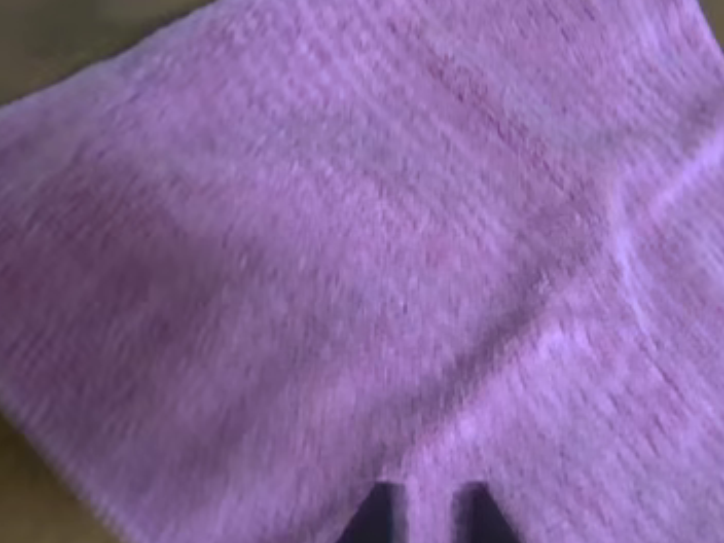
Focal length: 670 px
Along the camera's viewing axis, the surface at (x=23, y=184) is 0.18 m out.
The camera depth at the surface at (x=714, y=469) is 0.21 m.
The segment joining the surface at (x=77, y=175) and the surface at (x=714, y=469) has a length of 0.22 m.
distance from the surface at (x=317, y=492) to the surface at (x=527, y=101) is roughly 0.16 m
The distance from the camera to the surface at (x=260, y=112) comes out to 0.21 m.
